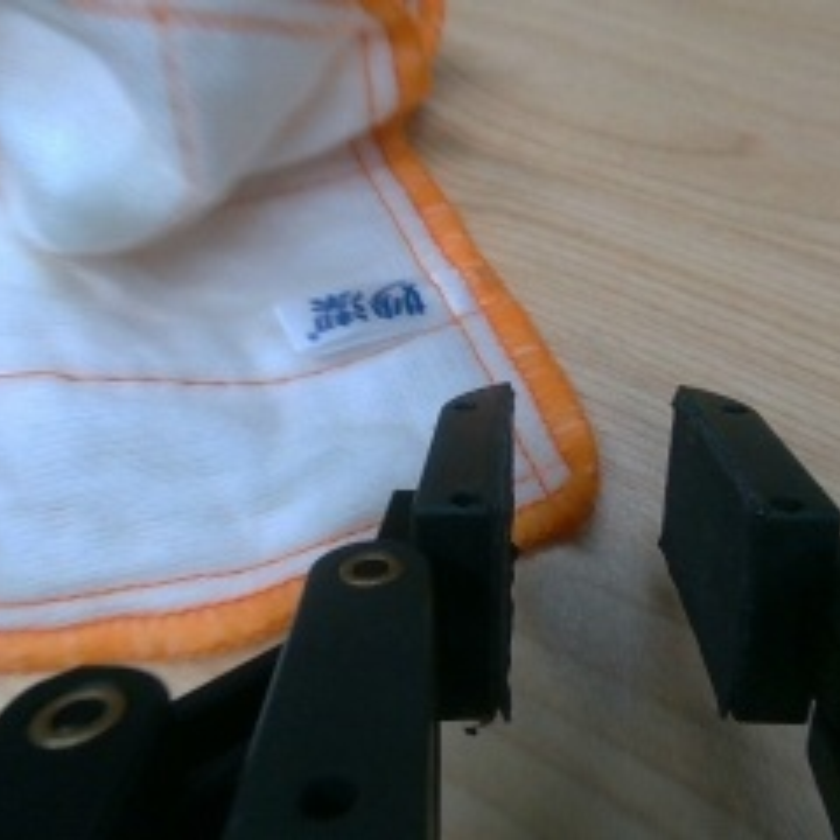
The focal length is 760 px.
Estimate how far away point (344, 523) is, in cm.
11.6
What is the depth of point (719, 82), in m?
0.175
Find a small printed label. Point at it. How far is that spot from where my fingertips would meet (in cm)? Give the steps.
Where the fingertips would meet: pixel (576, 463), depth ≈ 11.2 cm
Small printed label: pixel (355, 316), depth ≈ 13.6 cm
Ahead = object depth - fingertip depth = 13.6 - 11.2 = 2.4 cm
Right of the fingertips ≈ -3.8 cm
Down from the fingertips ≈ -2.5 cm
Distance = √(ahead² + right² + down²) = √(2.4² + (-3.8)² + (-2.5)²) = 5.1 cm
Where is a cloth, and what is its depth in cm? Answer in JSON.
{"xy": [145, 306], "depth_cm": 13.0}
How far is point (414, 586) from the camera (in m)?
0.068
